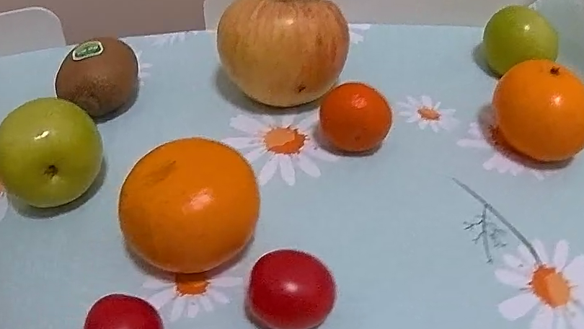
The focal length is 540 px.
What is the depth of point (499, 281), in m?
0.218
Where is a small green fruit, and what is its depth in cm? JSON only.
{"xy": [521, 38], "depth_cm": 28.8}
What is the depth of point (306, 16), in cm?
26.1
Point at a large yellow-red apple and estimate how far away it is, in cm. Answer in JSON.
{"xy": [282, 48], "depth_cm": 26.4}
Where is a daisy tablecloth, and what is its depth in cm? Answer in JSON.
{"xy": [461, 247], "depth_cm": 23.2}
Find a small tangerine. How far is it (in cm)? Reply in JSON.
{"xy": [355, 117], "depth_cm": 25.7}
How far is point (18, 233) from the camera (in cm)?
26.0
